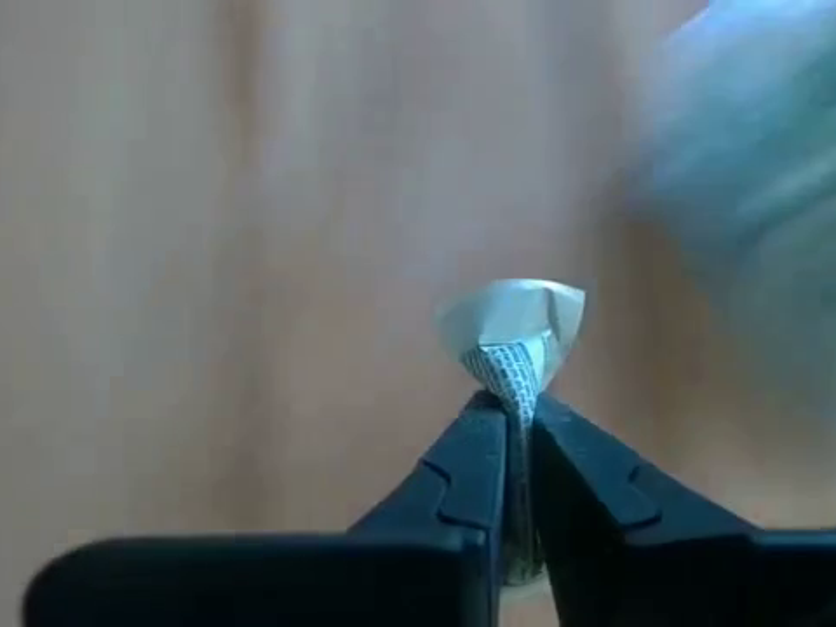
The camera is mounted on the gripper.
gripper translation to the single sachet at 514,337: Left 0.001 meters, then up 0.017 meters, then back 0.004 meters
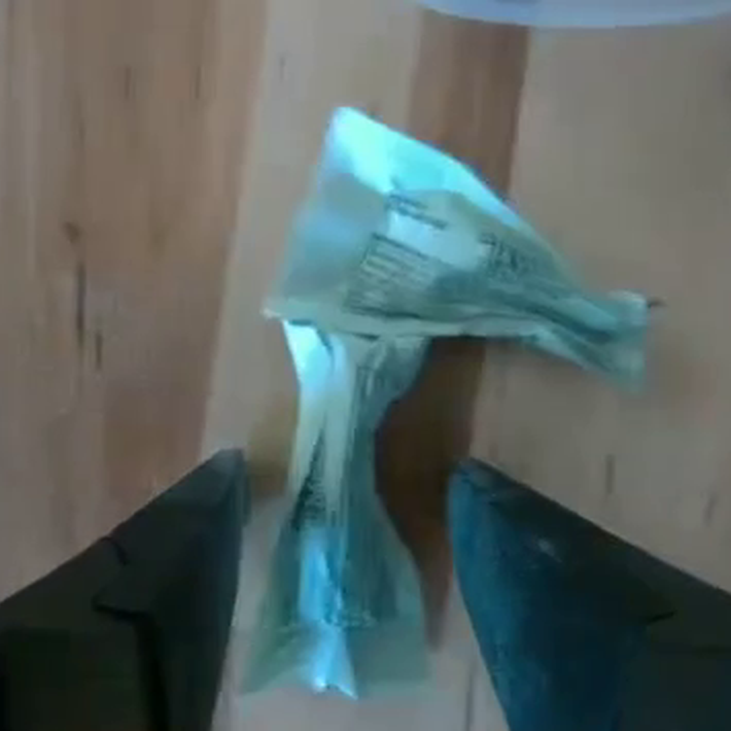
gripper translation to the crumpled sachet at 456,268: Right 0.015 meters, then up 0.036 meters, then forward 0.005 meters
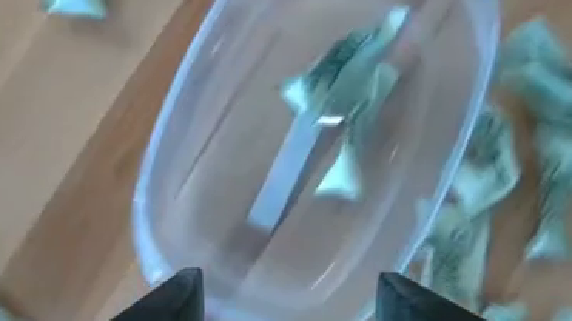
gripper translation to the green-and-white sachet at 341,76: Right 0.028 meters, then up 0.037 meters, then forward 0.127 meters
